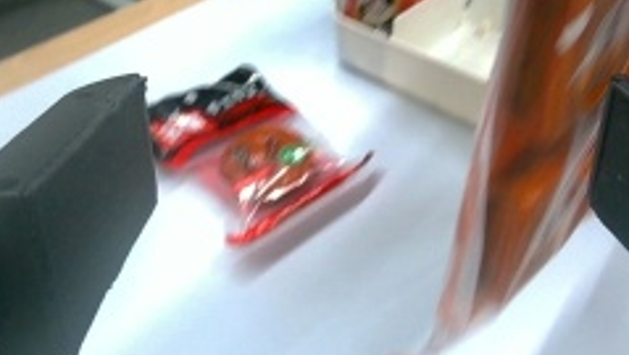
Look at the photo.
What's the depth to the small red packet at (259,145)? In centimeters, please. around 37.9 cm
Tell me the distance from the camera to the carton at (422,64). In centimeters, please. around 41.5 cm
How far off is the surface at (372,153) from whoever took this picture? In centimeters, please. around 38.3 cm
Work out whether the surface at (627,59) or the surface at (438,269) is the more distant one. the surface at (438,269)
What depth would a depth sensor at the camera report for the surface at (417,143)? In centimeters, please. around 42.0 cm
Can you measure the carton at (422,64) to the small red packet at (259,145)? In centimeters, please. around 13.7 cm
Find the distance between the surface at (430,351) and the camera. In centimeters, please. around 30.6 cm
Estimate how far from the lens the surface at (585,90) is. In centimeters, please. around 16.6 cm
